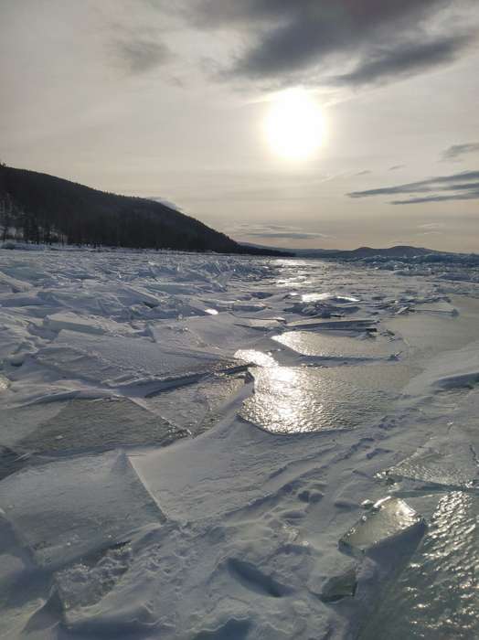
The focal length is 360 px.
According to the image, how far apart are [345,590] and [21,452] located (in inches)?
65.2

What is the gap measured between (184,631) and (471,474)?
1.39 meters

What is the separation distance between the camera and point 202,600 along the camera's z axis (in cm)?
107

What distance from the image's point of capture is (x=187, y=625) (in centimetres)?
100

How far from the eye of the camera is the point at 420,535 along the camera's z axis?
1.33 m

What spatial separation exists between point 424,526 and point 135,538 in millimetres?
1069

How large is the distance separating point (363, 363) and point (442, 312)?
3.80 meters

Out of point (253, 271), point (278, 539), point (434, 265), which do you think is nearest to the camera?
point (278, 539)

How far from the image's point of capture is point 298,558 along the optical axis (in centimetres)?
122

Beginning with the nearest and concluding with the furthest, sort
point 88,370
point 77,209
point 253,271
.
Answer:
point 88,370
point 253,271
point 77,209

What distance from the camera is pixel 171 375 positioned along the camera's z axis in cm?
302

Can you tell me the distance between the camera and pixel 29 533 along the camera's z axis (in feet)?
4.40

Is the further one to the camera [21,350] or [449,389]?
[21,350]

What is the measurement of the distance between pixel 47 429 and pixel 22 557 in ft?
3.24

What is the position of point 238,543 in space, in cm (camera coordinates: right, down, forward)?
(0, 78, 127)

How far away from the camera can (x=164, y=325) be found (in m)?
4.67

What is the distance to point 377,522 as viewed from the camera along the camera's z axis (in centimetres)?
139

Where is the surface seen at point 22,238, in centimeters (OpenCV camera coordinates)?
(-2580, -972, 4328)

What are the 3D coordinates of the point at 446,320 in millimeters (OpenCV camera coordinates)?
(3210, 7, 5648)

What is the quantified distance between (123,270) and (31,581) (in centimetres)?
1148

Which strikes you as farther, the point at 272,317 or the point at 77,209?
the point at 77,209

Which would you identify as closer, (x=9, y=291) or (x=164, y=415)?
(x=164, y=415)

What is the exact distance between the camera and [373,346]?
410 cm
